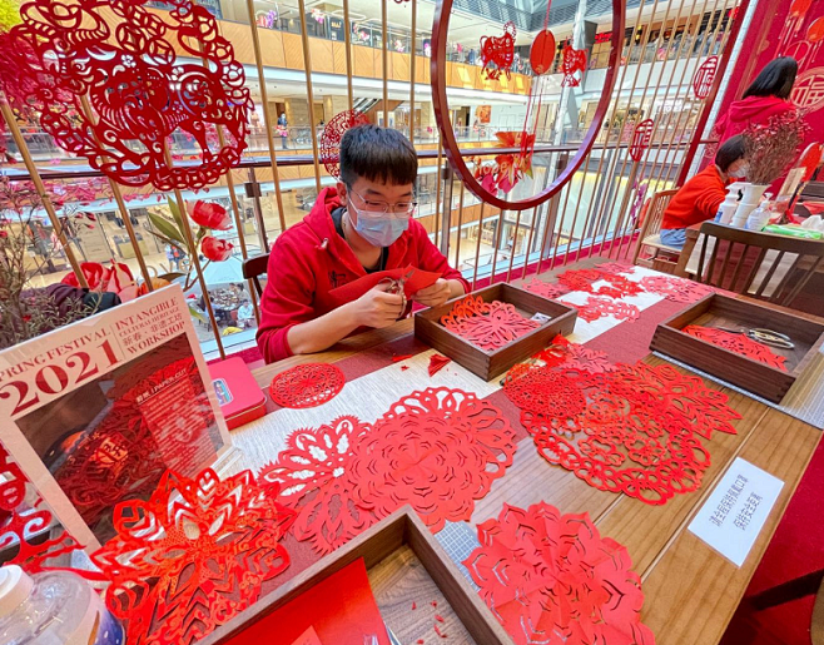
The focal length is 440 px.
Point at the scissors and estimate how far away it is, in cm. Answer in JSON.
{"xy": [764, 337], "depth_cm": 94.8}
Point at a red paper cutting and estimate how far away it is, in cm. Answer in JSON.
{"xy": [432, 456], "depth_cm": 66.3}
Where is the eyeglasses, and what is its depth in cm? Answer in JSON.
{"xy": [386, 206], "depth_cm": 99.1}
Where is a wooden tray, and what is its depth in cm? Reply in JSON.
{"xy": [507, 351], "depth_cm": 83.6}
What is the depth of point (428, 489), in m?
0.618
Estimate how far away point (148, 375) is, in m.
0.551
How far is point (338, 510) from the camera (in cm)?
59.6
